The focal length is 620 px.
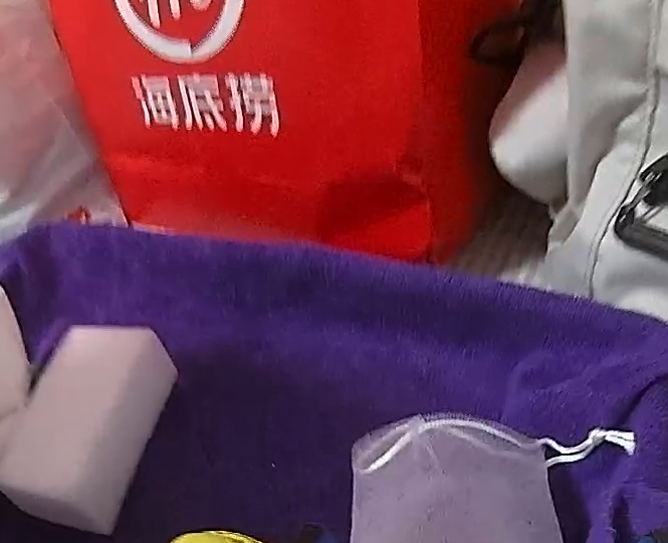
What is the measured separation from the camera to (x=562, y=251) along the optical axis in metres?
0.24

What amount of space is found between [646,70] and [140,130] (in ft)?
0.83

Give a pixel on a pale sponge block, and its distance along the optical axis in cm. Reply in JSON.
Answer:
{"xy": [101, 421], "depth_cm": 21.8}

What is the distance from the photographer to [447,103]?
0.25 meters

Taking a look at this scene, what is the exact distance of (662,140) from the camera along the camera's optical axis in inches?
7.66

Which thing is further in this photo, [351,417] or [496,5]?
[496,5]

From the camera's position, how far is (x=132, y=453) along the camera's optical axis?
228 mm

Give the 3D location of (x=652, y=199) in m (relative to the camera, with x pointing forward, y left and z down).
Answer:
(0.199, -0.111, -0.029)

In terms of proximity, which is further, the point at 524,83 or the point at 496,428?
the point at 524,83

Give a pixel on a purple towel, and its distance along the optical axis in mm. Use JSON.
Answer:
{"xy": [313, 380], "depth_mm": 257}

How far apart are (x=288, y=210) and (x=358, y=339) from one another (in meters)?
0.08

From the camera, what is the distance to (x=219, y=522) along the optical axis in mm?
214

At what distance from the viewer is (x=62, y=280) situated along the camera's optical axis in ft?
1.07

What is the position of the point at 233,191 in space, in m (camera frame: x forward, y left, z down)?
(0.311, 0.052, -0.041)

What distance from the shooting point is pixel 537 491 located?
0.568ft

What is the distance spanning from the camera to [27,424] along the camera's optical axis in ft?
0.73

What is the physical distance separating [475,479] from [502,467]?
13mm

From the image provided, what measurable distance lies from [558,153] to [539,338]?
77 millimetres

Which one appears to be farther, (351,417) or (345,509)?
(351,417)
